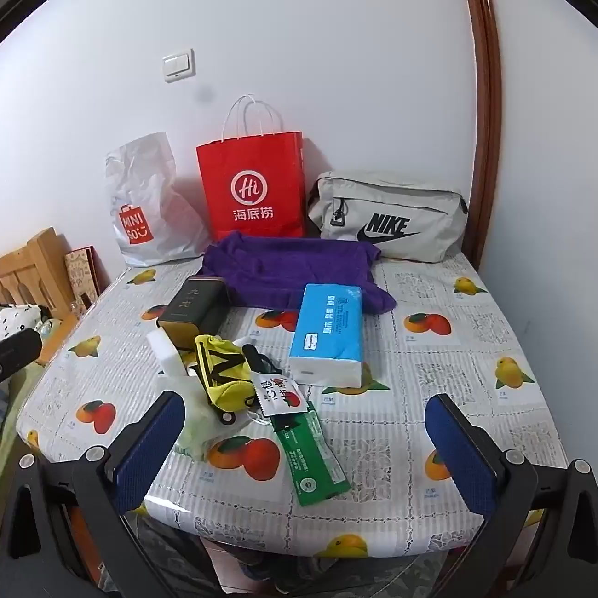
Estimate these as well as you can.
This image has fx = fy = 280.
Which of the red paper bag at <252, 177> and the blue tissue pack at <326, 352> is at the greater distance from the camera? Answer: The red paper bag
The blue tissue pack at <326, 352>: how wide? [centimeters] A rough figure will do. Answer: About 9 cm
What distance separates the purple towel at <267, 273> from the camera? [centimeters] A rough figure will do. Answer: About 58 cm
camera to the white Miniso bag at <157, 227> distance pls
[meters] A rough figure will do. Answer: About 0.56 m
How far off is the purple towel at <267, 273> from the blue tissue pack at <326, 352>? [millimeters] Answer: About 296 mm
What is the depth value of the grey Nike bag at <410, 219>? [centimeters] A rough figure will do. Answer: About 56 cm
